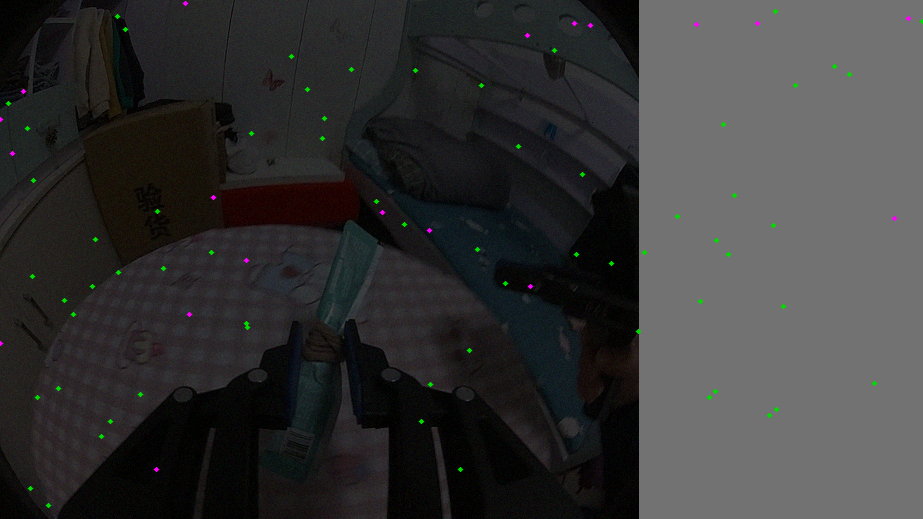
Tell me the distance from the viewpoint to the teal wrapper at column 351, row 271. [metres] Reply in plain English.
About 0.14m from the camera.
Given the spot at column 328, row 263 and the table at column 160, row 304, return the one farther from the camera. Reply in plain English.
Looks like the spot at column 328, row 263.
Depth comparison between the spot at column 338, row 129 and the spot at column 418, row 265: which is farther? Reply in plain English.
The spot at column 338, row 129 lies farther out.
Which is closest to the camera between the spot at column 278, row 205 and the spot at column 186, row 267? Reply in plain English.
The closer one is the spot at column 186, row 267.
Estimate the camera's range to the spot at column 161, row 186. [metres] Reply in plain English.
Roughly 0.64m.
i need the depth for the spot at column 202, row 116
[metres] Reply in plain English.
0.55m, roughly.
